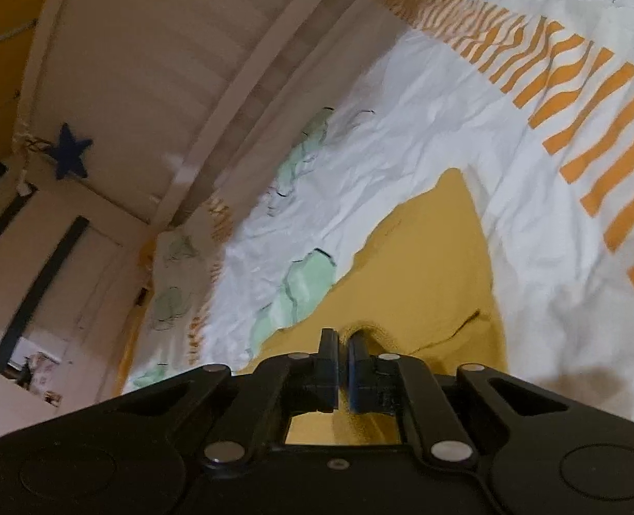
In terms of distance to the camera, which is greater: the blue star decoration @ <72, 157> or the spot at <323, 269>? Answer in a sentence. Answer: In terms of distance to the camera, between the blue star decoration @ <72, 157> and the spot at <323, 269> the larger belongs to the blue star decoration @ <72, 157>.
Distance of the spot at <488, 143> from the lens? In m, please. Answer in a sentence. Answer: The estimated depth of the spot at <488, 143> from the camera is 0.304 m.
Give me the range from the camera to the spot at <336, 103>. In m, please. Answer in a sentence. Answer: The range from the camera to the spot at <336, 103> is 0.819 m.
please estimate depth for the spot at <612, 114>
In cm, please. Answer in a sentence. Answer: The z-distance from the camera to the spot at <612, 114> is 18.8 cm.
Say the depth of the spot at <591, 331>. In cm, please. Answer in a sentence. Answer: Measured from the camera, the spot at <591, 331> is 15.8 cm away.
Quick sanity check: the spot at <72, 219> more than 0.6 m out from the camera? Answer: yep
